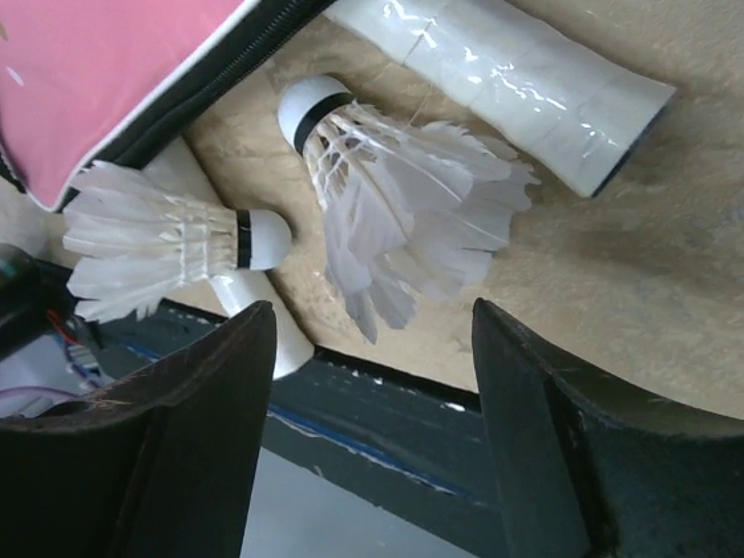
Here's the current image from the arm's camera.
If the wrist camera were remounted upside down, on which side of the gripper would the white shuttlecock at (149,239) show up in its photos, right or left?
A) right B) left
A
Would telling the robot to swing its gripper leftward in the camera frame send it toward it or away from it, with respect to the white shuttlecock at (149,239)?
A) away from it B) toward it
B
